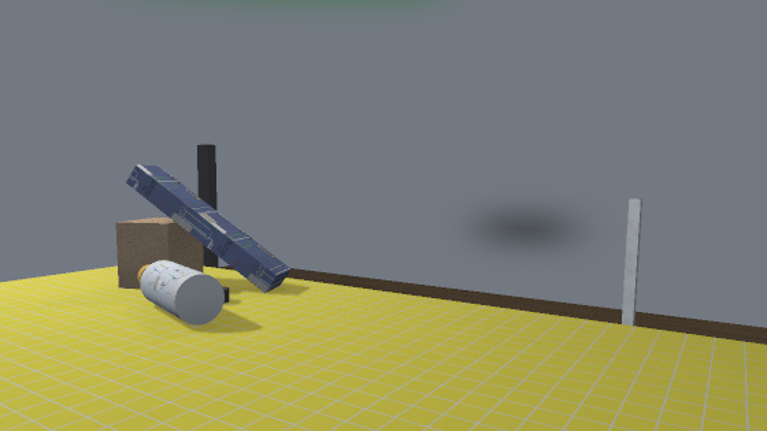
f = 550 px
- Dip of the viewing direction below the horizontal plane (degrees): 4 deg
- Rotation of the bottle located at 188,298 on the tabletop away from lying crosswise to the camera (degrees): 50 deg
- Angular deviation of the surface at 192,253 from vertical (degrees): 0 deg
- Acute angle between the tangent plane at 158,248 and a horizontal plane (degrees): 90 deg
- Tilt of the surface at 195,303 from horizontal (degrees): 90 deg
